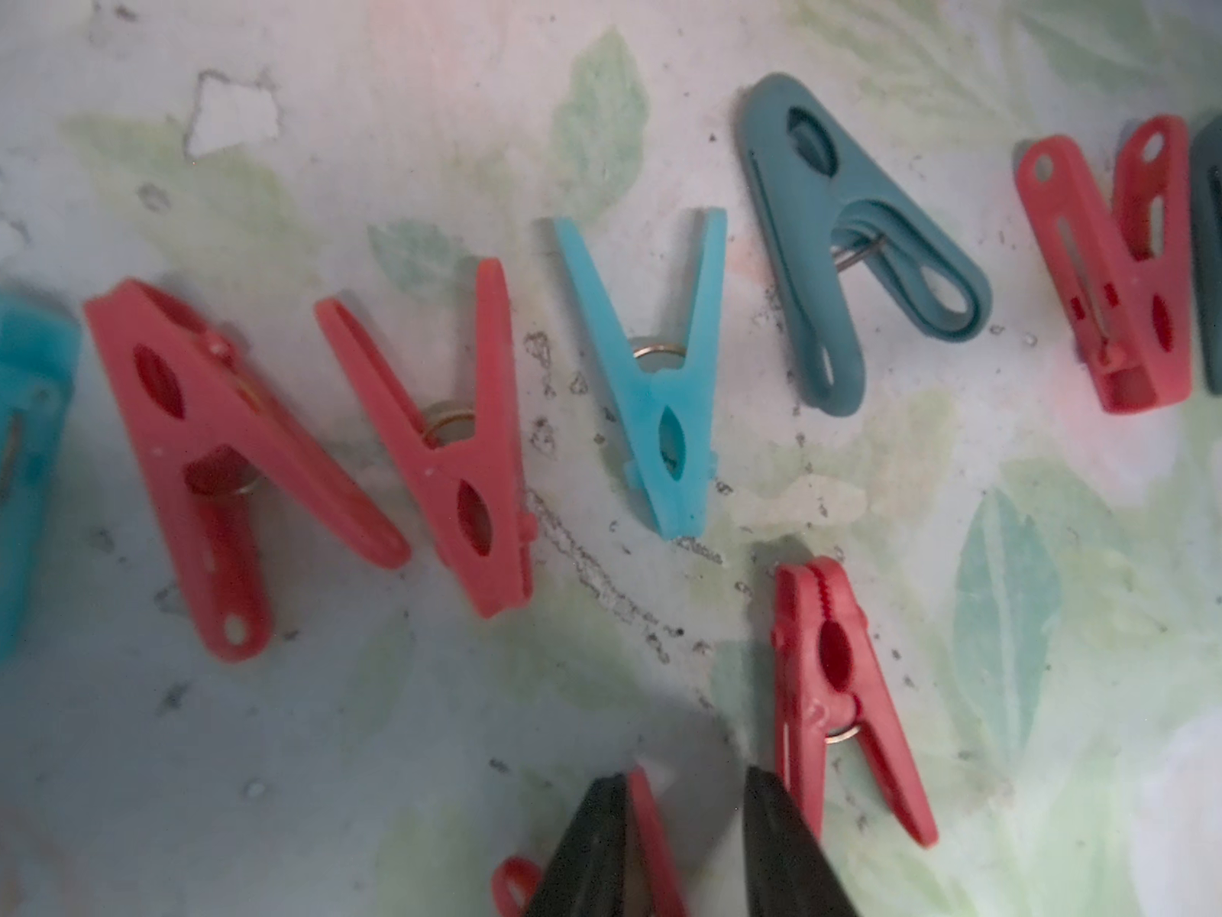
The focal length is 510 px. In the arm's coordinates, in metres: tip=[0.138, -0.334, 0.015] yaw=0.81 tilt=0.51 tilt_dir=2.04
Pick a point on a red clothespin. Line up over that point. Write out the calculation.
Red clothespin: pixel (660, 860)
Spot straight below the gripper: (683, 770)
Error right in the image ≈ -0.005 m
Error up in the image ≈ -0.014 m
Image right, in the arm's axes = (cos(yaw), sin(yaw)) = (cos(0.81), sin(0.81)) = (0.689, 0.724)
Image up, in the arm's axes = (-sin(yaw), cos(yaw)) = (-0.724, 0.689)
Move = error right × image right + error up × image up = -0.005 × (0.689, 0.724) + (-0.014) × (-0.724, 0.689) = (0.007, -0.013) m
New position = tip + move = (0.138, -0.334) + (0.007, -0.013) = (0.145, -0.347) m
Distance to move = √(0.007² + (-0.013)²) = 0.015 m
Lined up already (within 0.02 m)? 0.015 < 0.02, so yes
